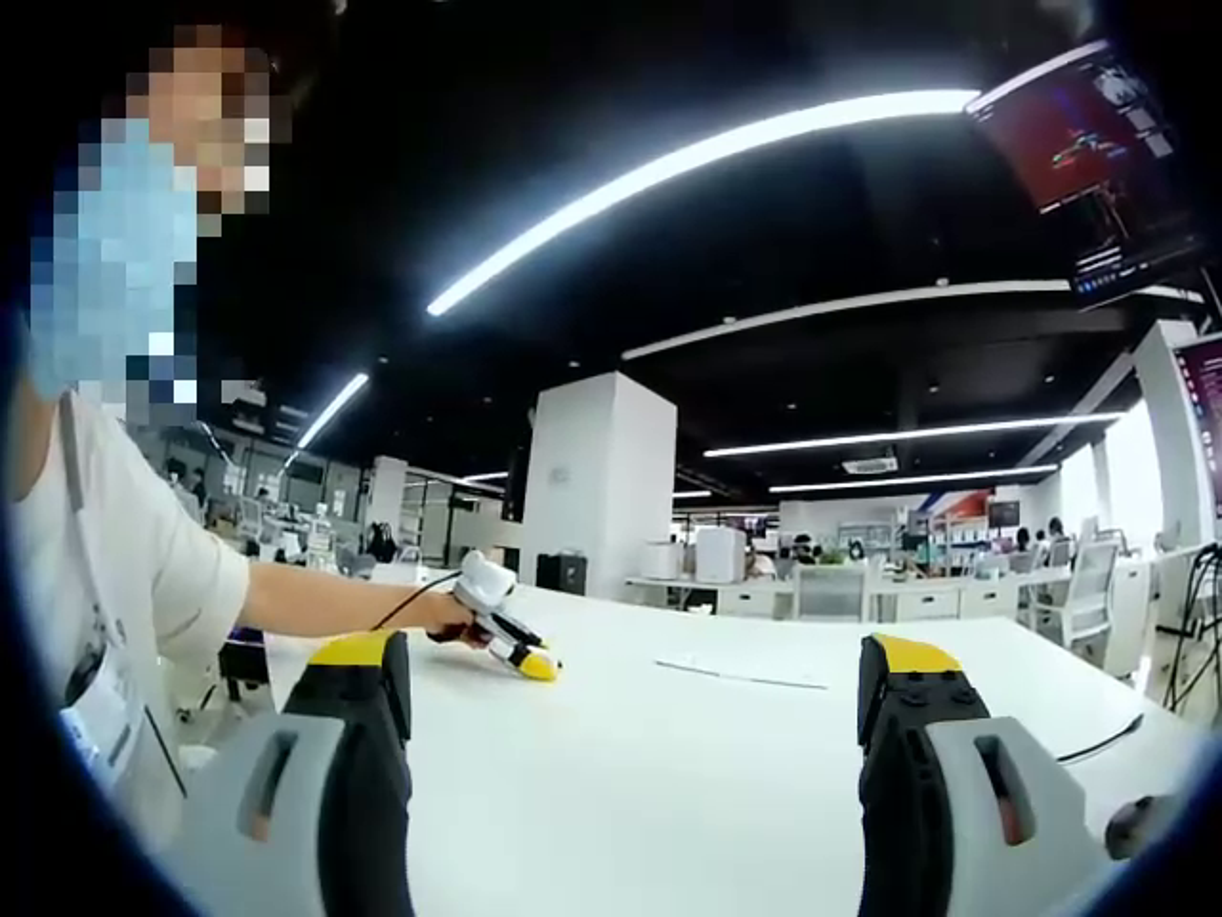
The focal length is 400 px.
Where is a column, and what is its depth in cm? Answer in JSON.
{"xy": [600, 482], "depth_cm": 345.1}
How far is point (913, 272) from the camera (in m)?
2.073
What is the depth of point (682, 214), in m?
2.073
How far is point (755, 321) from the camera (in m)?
2.900
